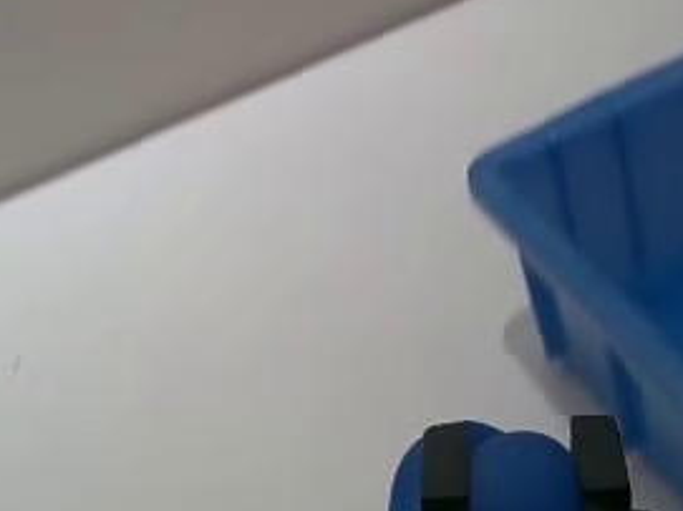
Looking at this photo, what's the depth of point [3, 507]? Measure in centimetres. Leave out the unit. 34.7
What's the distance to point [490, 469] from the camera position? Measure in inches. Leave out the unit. 6.5
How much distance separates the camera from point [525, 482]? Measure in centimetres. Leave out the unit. 16.3
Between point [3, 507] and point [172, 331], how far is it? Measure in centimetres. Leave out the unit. 8.2
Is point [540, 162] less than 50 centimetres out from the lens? Yes.
